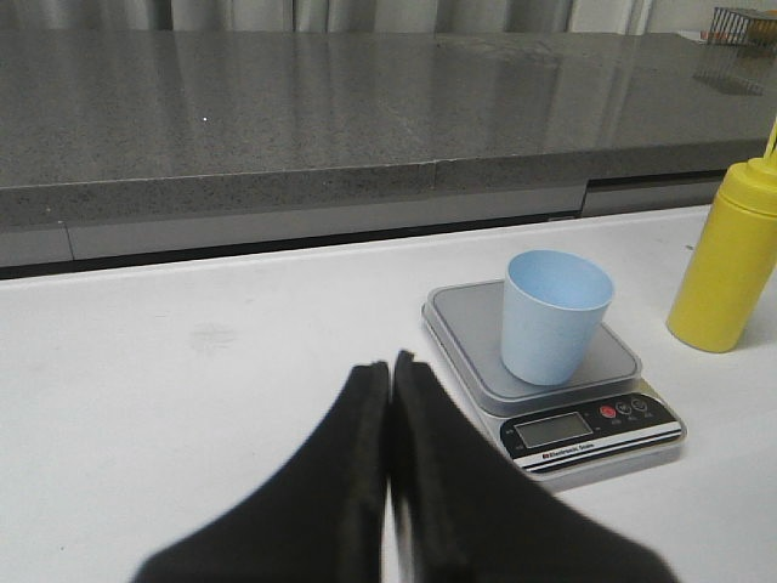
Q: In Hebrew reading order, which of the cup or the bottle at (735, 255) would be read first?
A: the bottle
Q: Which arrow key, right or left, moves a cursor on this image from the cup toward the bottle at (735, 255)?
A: right
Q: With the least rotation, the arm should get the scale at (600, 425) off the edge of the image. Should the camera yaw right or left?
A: left
